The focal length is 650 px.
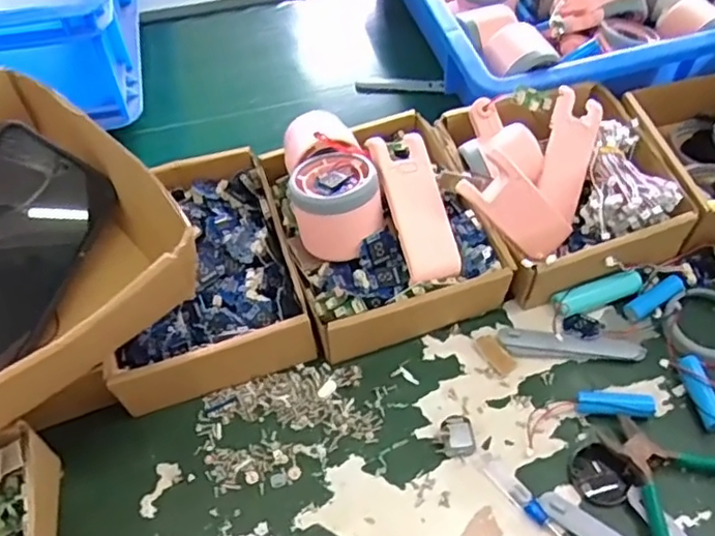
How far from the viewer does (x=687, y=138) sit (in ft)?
1.797

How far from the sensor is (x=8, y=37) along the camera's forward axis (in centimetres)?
51.5

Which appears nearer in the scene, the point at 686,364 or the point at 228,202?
the point at 686,364

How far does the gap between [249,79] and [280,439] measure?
0.576 metres

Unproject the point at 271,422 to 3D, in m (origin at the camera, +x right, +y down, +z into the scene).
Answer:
(-0.056, 0.101, 0.430)

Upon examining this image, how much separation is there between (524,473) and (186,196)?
30.7 centimetres

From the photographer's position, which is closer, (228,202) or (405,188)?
(405,188)

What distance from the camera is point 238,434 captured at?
1.398 feet

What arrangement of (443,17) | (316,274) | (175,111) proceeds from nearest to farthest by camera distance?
1. (316,274)
2. (443,17)
3. (175,111)

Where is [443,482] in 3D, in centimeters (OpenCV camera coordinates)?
(5.3, 13.2, 40.1)

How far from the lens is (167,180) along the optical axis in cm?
50.3

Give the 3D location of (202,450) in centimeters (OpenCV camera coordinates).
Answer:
(-9.8, 11.6, 42.2)

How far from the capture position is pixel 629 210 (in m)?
0.462

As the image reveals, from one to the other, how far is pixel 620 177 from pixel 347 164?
0.665ft

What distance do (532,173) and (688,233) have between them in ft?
0.401

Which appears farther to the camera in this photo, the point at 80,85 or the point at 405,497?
the point at 80,85

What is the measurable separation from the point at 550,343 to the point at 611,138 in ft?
0.573

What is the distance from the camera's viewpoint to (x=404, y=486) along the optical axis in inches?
15.76

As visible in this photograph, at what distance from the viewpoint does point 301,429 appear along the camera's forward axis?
42.6cm

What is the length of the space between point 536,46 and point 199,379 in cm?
38.2

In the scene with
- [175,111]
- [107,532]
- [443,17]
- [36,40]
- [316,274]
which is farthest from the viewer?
[175,111]

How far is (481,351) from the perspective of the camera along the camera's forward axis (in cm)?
45.3

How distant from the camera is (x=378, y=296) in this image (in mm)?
430
